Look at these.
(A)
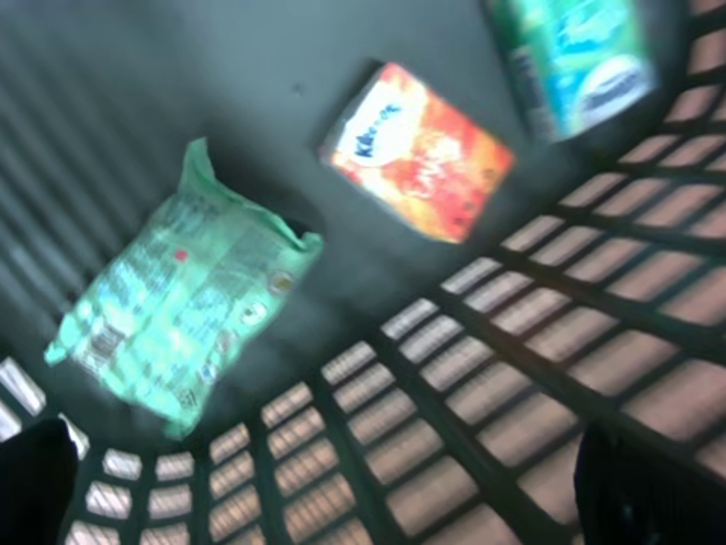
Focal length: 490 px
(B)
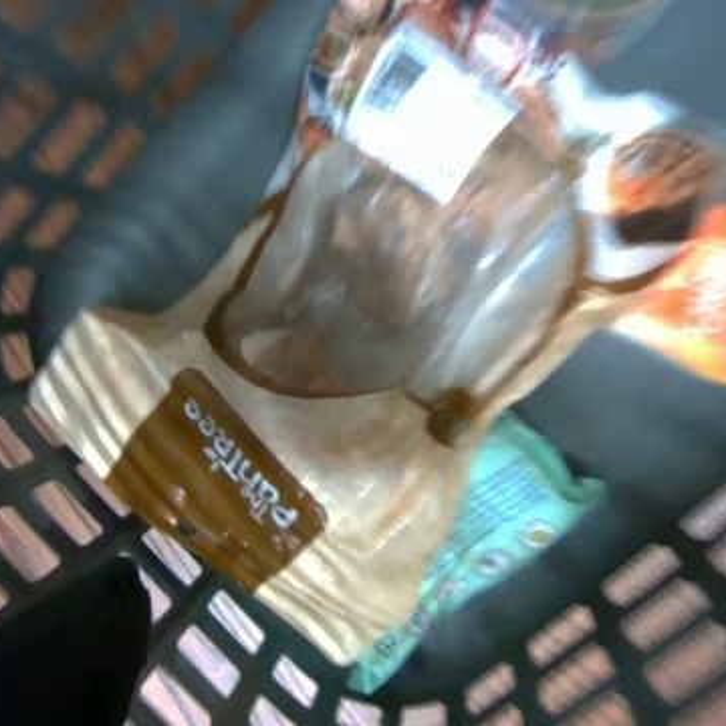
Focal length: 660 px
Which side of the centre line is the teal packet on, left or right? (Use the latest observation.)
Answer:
Right
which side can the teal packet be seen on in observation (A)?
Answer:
Left
